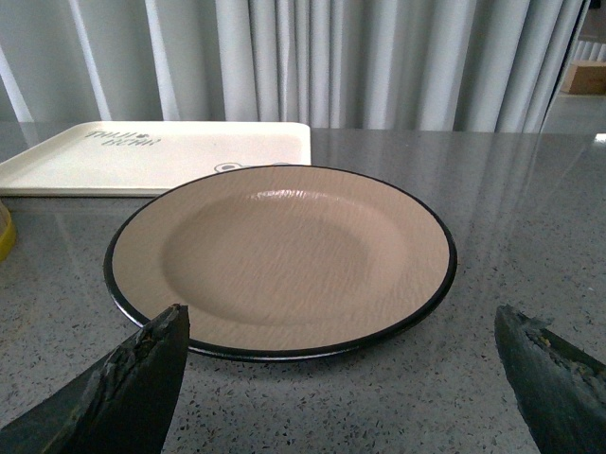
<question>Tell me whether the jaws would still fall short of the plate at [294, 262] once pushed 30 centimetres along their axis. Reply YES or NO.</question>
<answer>NO</answer>
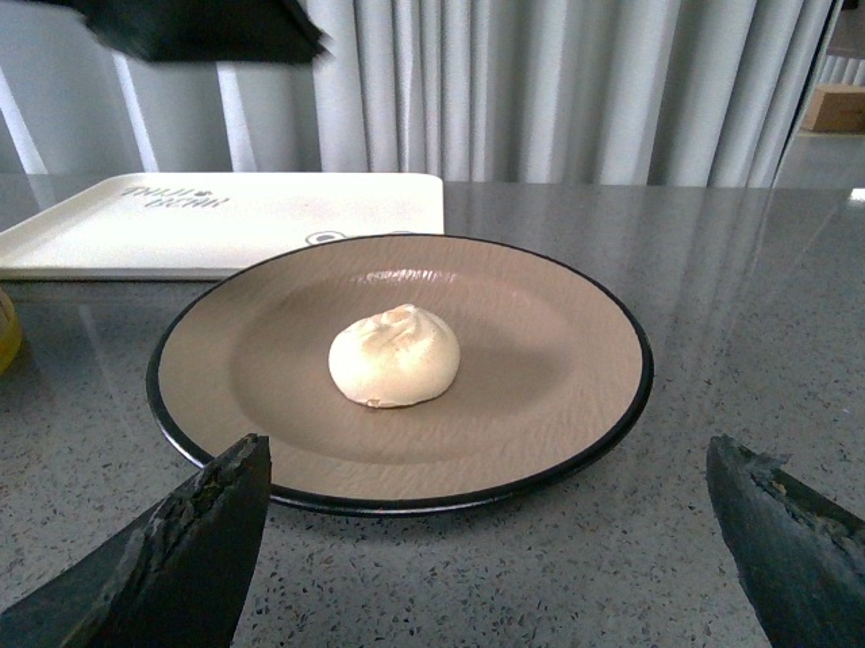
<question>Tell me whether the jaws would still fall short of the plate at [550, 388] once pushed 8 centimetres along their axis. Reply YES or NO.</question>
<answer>YES</answer>
